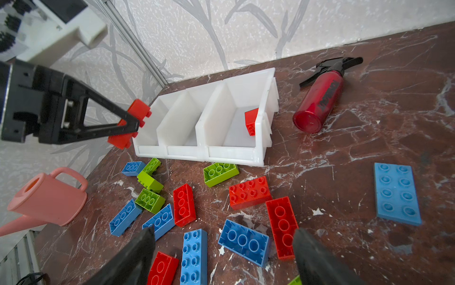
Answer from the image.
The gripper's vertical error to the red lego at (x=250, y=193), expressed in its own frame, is 8.6 cm down.
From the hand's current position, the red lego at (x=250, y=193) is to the right.
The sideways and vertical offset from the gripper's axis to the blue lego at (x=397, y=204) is 19.5 cm to the right and 4.7 cm down.
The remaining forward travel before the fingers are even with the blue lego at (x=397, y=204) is 6.5 cm.
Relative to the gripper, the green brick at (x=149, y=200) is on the left.
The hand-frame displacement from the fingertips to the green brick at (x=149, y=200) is 14.7 cm to the left, 16.1 cm down and 18.8 cm forward.
